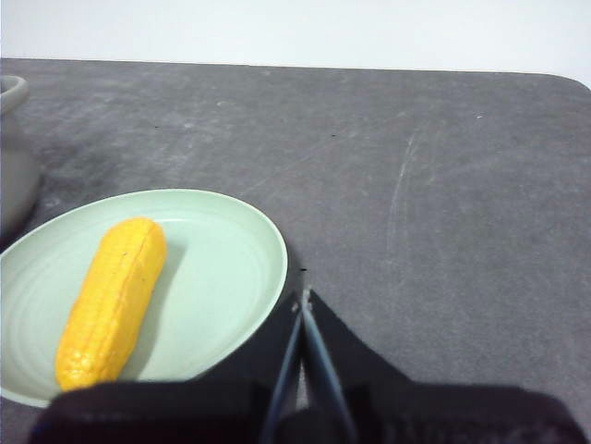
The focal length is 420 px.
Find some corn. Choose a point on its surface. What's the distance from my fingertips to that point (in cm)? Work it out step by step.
Where the fingertips would meet: pixel (302, 301), depth ≈ 13.4 cm
Corn: pixel (111, 301), depth ≈ 23.8 cm
Forward = object depth - fingertip depth = 23.8 - 13.4 = 10.4 cm
Right of the fingertips ≈ -10.9 cm
Down from the fingertips ≈ 2.0 cm
Distance = sqrt(forward^2 + right^2 + down^2) = sqrt(10.4^2 + (-10.9)^2 + 2.0^2) = 15.2 cm
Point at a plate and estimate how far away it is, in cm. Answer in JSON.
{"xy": [248, 268], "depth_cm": 30.7}
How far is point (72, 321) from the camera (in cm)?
22.9
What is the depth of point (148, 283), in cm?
27.5
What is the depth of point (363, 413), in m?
0.06
